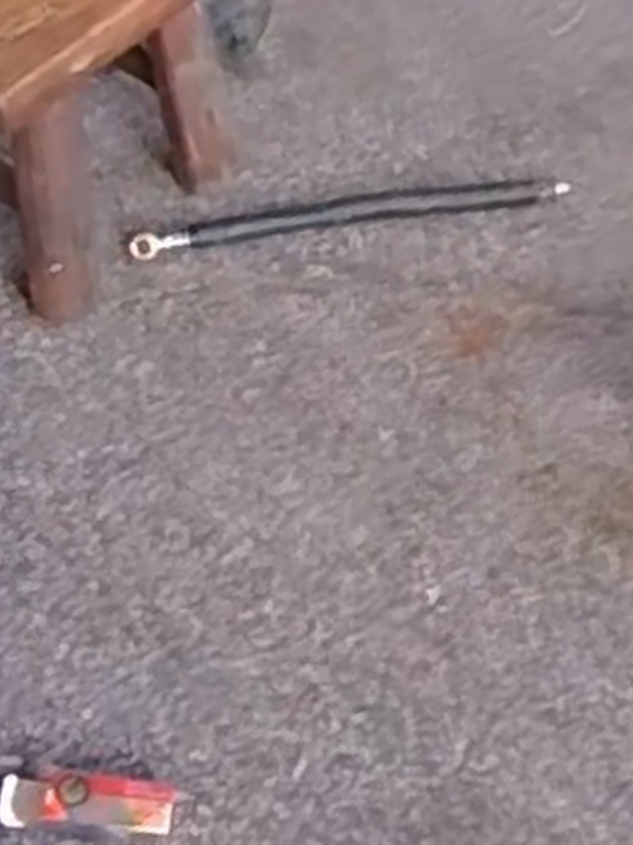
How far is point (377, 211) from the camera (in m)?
0.94
